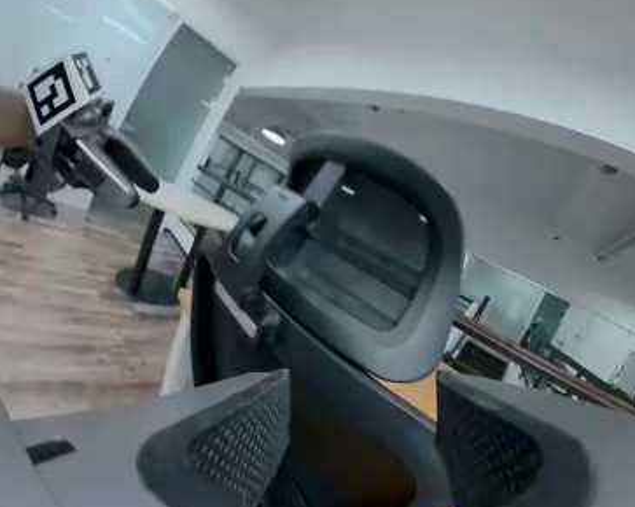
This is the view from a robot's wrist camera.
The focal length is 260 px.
1. How much distance lies between the surface at 142,133 and the surface at 184,41, point to point? Round it.
Approx. 4 feet.
2. Which one is closer up, the surface at 146,112 or the surface at 310,84?
The surface at 310,84.
3. Who's farther from the camera here, the surface at 586,128 or the surface at 142,133?
The surface at 142,133.
